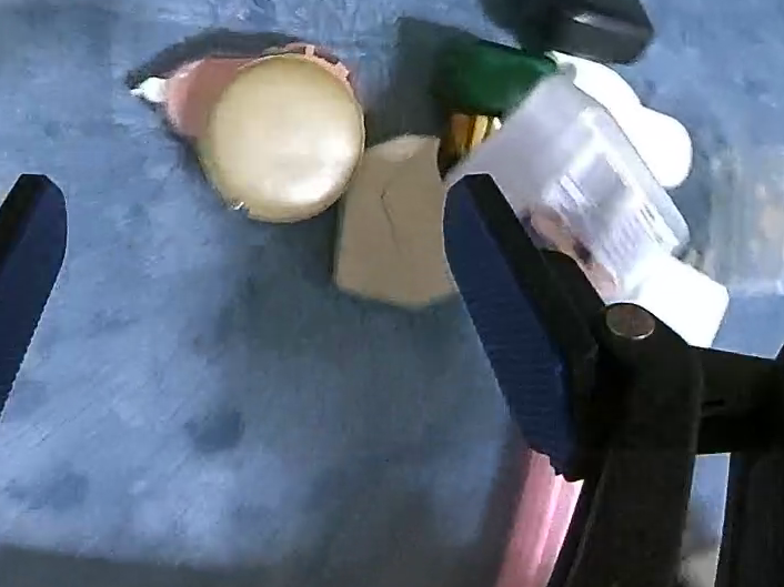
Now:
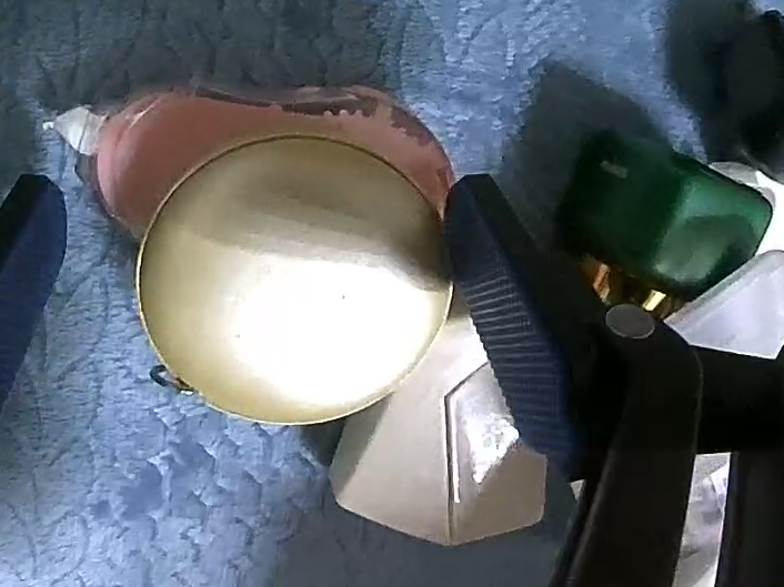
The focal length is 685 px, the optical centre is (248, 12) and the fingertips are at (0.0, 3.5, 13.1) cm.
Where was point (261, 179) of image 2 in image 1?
[252, 83]
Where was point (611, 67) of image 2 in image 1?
[445, 14]
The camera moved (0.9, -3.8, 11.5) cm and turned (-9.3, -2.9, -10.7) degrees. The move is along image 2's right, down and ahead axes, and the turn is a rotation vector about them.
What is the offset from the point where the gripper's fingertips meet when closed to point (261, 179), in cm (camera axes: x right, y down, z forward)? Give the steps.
Same point in image 1: (252, 83)
Lens distortion: small
Corrected for the turn = (252, 83) rotated by (9.3, 2.9, 10.7) degrees = (284, -25)
Parallax in y = -25 - 179 = -204 px
Pixels from centre = -25 - 12 = -37 px
Depth = (focal length * move down - pixels from centre * move ahead) / parallax = (685 * (-3.8) - (-37) * 11.5) / (-204) = (-2603 - (-425.5)) / (-204) = -2177.5 / (-204) = 10.7 cm
Right of the camera = (x - centre x) * depth / focal length = (261 - 248) * 10.7 / 685 = 0.2 cm
Down from the camera = (y - centre y) * depth / focal length = (179 - 12) * 10.7 / 685 = 2.6 cm
From the fingertips = (right, down, depth) - fingertips = (0.2, 2.6, 10.7) - (0.0, 3.5, 13.1) = (0.2, -0.9, -2.4) cm
Would closing now pinch that exact spot? maybe
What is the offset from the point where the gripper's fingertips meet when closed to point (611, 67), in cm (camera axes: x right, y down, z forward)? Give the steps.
Same point in image 1: (445, 14)
Lens distortion: large, but it has little effect on this depth
Corrected for the turn = (445, 14) rotated by (9.3, 2.9, 10.7) degrees = (491, -57)
Parallax in y = -57 - 67 = -124 px
Pixels from centre = -57 - 12 = -69 px
Depth = (focal length * move down - pixels from centre * move ahead) / parallax = (685 * (-3.8) - (-69) * 11.5) / (-124) = (-2603 - (-793.5)) / (-124) = -1809.5 / (-124) = 14.6 cm
Right of the camera ~ 8.6 cm
Down from the camera ~ 1.3 cm
From the fingertips = (right, down, depth) - fingertips = (8.6, 1.3, 14.6) - (0.0, 3.5, 13.1) = (8.6, -2.2, 1.5) cm
Would closing now pinch that exact spot? no
